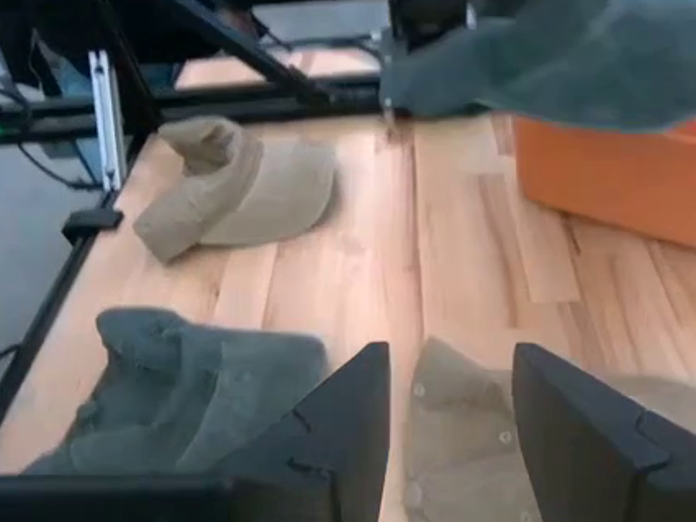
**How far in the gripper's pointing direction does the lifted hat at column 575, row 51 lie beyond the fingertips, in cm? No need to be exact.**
23 centimetres

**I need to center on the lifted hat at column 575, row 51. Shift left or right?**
right

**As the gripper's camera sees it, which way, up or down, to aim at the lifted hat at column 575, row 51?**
up

